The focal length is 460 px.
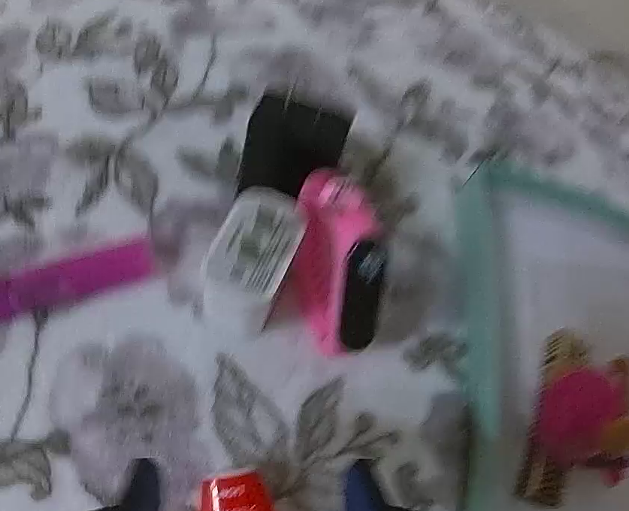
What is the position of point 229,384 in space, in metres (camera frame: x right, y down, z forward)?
(-0.034, 0.052, 0.179)

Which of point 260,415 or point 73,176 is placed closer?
point 260,415

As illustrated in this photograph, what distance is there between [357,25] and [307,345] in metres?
0.225

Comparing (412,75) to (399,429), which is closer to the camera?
(399,429)

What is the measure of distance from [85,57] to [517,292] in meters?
0.282

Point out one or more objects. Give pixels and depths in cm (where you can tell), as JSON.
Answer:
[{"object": "black charger", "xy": [296, 140], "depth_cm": 17.5}, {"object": "teal-rimmed box", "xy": [477, 303], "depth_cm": 19.3}, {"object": "white plug", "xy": [252, 249], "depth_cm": 16.2}, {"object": "purple stick", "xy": [71, 279], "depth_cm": 17.8}, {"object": "pink band", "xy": [343, 264]}]

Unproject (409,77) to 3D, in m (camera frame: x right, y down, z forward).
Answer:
(0.062, -0.115, 0.275)

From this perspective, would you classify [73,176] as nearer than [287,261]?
No

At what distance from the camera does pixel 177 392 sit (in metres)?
0.174

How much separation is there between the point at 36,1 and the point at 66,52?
9.1 centimetres

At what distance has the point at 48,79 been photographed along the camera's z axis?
0.237 meters

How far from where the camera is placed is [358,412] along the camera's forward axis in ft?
0.601

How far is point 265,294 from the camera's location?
15.6cm

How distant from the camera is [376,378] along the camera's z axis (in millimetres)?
191

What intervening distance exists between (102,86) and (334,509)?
0.252 meters

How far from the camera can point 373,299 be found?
0.164m

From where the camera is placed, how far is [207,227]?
0.208m

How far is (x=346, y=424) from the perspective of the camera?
7.09 inches
